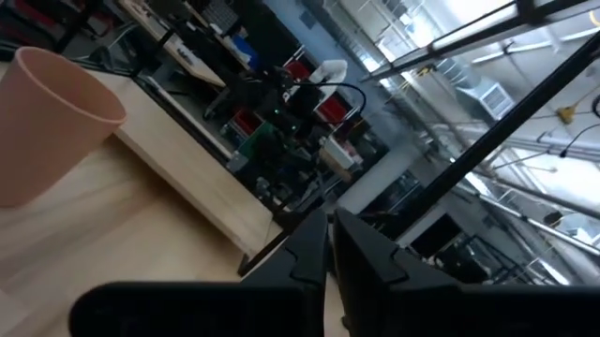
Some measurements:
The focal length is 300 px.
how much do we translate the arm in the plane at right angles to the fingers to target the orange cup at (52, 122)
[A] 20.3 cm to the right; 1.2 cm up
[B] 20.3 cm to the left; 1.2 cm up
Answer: [B] 20.3 cm to the left; 1.2 cm up
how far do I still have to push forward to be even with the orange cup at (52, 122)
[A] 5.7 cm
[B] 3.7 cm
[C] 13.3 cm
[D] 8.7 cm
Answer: [C] 13.3 cm
